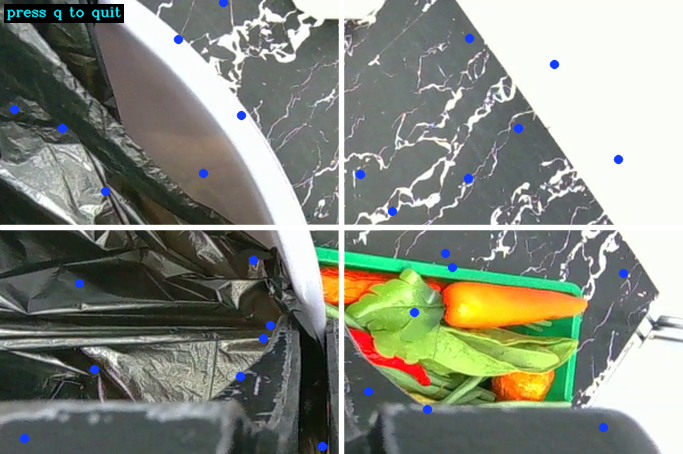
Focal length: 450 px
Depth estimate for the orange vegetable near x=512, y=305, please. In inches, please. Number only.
17.4

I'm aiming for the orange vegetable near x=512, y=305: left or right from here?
right

